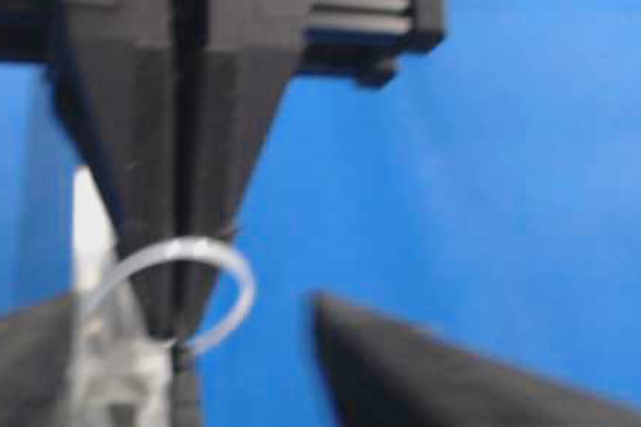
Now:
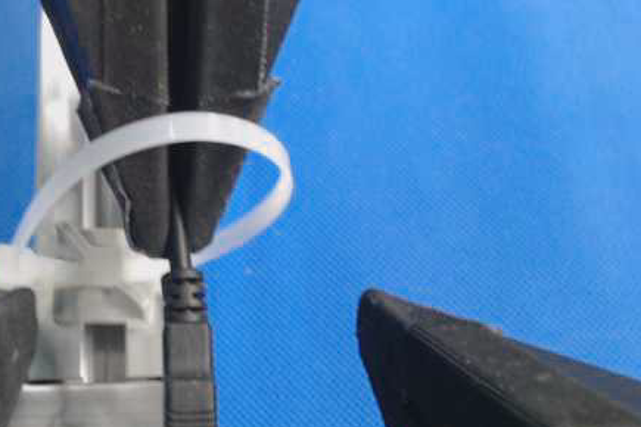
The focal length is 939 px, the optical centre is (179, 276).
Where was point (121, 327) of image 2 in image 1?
[132, 408]
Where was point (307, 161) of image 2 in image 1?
[265, 312]
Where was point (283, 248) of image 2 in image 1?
[248, 371]
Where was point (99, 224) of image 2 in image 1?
[119, 337]
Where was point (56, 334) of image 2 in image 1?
[87, 411]
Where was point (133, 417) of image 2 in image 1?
out of view
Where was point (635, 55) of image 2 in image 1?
[503, 242]
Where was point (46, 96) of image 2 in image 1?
[79, 257]
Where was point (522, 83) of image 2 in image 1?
[421, 260]
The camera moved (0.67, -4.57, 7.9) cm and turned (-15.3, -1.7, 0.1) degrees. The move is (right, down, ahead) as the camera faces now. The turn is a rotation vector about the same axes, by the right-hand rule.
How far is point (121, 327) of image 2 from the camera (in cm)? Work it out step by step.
Same point in image 1: (132, 408)
Lens distortion: small
With the camera's turn undone = (132, 408) rotated by (15.3, 1.7, -0.1) degrees = (160, 156)
Shift in y = 156 - 327 = -171 px
Pixels from centre = 156 - 276 = -120 px
Depth = (focal length * move down - pixels from centre * move ahead) / shift = (939 * (-4.57) - (-120) * 7.9) / (-171) = (-4291.23 - (-948)) / (-171) = -3343.23 / (-171) = 19.6 cm
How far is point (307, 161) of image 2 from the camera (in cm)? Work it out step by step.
Same point in image 1: (265, 312)
Lens distortion: small
With the camera's turn undone = (265, 312) rotated by (15.3, 1.7, -0.1) degrees = (296, 57)
Shift in y = 57 - 161 = -104 px
Pixels from centre = 57 - 276 = -219 px
Depth = (focal length * move down - pixels from centre * move ahead) / shift = (939 * (-4.57) - (-219) * 7.9) / (-104) = (-4291.23 - (-1730.1)) / (-104) = -2561.13 / (-104) = 24.6 cm
